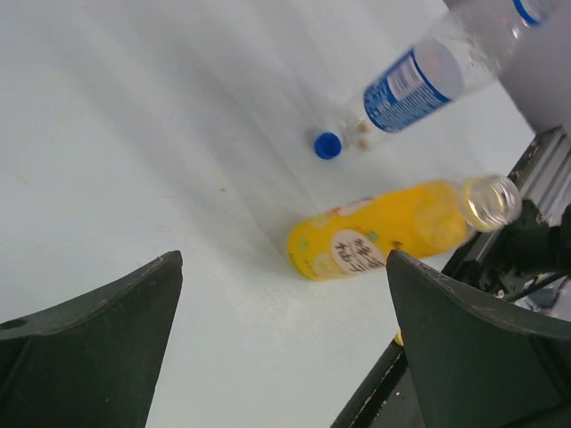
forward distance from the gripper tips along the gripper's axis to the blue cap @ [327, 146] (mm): 236
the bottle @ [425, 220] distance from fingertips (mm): 109
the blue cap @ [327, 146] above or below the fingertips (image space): above
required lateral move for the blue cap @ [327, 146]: right
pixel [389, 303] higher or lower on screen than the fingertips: lower
